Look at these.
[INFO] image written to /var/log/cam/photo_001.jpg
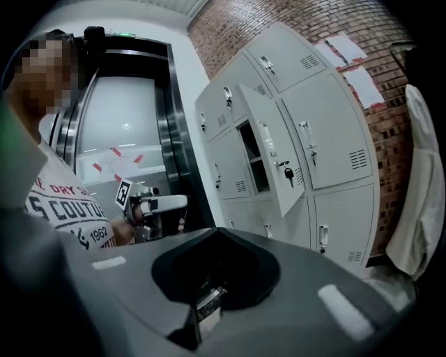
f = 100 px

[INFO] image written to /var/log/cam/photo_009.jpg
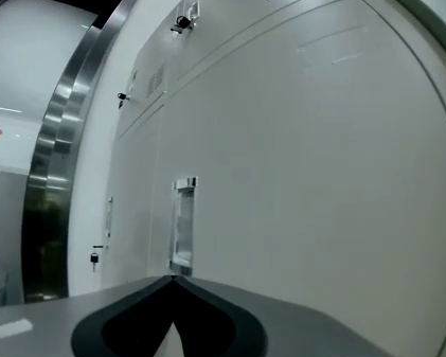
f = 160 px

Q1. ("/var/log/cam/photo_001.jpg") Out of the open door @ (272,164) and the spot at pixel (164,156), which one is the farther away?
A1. Looks like the spot at pixel (164,156).

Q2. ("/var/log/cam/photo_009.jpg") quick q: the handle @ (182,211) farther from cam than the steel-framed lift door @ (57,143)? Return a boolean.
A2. false

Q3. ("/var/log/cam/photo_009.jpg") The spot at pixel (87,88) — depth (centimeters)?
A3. The depth is 38.5 cm.

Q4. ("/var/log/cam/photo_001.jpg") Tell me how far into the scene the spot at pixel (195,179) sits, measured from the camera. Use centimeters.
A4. The depth is 73.6 cm.

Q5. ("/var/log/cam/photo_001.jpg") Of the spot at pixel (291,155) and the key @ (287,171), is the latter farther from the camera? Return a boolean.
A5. false

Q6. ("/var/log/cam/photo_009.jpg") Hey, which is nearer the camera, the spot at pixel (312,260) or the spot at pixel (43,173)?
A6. Closer: the spot at pixel (312,260)

